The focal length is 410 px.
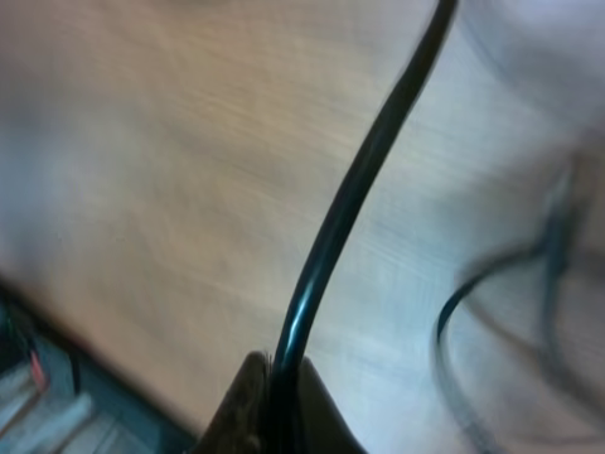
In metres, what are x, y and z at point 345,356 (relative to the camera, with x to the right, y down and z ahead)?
(0.030, 0.088, 0.280)

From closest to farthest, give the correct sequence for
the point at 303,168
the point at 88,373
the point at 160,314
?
the point at 303,168, the point at 160,314, the point at 88,373

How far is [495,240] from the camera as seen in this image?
207 millimetres

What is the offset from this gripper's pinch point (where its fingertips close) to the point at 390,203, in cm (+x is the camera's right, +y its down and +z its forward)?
(5.2, -4.7, 13.3)

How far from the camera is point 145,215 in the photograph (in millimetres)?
337

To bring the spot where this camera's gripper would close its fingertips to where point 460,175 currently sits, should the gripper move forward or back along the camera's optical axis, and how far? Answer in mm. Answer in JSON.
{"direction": "forward", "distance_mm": 110}

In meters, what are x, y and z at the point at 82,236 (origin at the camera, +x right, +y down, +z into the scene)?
(-0.219, 0.009, 0.398)

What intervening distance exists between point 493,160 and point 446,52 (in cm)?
5.5

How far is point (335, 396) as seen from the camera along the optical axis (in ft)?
0.977

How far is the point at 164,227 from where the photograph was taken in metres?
0.330

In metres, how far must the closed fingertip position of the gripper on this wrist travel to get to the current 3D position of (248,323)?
0.231

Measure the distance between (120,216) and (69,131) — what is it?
8.7cm

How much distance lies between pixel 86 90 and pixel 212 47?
0.456 ft

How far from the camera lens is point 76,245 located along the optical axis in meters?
0.409

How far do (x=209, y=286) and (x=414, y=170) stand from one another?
189mm

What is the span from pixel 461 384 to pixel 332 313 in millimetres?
88

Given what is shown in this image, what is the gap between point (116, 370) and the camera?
0.454m

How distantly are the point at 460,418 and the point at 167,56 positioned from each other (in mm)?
299

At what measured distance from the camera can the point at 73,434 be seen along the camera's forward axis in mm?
476

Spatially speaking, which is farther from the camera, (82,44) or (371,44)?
(82,44)

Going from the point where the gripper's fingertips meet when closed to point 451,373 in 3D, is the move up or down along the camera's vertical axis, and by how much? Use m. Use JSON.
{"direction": "down", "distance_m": 0.053}

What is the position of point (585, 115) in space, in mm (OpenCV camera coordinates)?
(118, -47, 173)

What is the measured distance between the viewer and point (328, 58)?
218 millimetres

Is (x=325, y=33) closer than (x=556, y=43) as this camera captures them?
No

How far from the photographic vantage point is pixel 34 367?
486mm

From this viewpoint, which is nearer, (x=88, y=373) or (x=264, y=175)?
(x=264, y=175)

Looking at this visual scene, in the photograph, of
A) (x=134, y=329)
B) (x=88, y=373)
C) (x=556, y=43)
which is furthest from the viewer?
(x=88, y=373)
